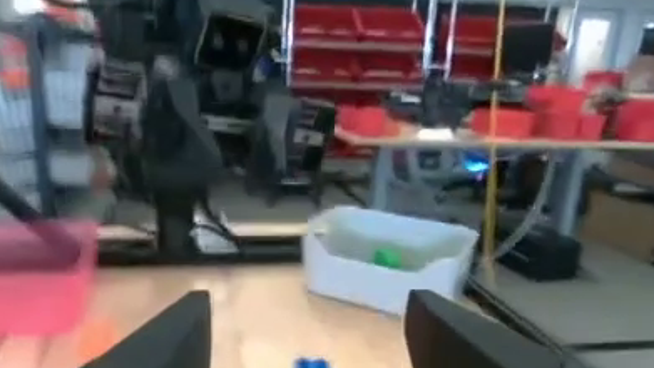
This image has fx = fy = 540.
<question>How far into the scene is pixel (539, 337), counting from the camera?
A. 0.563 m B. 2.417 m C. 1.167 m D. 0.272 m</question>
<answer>A</answer>
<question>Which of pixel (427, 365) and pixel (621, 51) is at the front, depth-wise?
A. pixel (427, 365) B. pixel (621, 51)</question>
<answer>A</answer>
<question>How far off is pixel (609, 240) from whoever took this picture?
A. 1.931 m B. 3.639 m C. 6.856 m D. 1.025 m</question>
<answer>B</answer>
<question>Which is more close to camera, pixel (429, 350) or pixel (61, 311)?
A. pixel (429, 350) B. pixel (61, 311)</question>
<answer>A</answer>
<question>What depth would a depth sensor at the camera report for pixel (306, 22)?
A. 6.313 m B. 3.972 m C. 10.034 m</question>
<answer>B</answer>
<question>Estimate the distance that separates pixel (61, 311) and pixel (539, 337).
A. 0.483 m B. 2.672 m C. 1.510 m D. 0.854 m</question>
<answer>A</answer>
